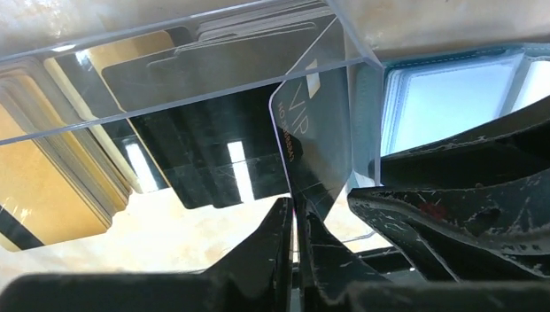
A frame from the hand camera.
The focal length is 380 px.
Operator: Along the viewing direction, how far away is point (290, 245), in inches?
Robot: ~3.8 in
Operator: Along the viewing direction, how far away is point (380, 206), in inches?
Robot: ~5.2 in
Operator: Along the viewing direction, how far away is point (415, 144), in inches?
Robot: ~8.3 in
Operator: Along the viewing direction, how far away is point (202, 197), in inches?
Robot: ~7.7 in
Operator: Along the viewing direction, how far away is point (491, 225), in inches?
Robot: ~3.2 in
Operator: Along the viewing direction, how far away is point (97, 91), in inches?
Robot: ~6.1 in
